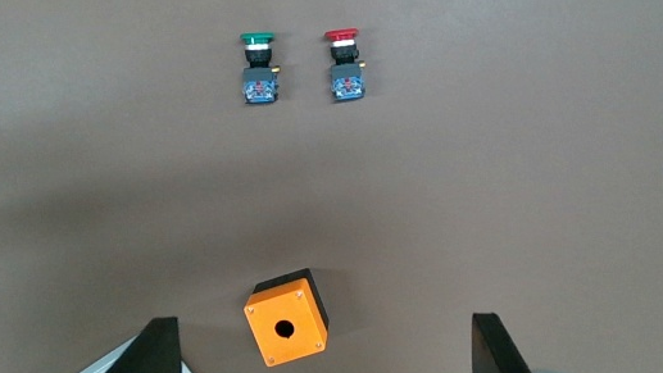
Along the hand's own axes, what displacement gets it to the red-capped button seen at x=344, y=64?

left 0.002 meters, up 0.101 meters, forward 0.400 meters

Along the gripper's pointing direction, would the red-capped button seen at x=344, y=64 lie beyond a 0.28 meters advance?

yes

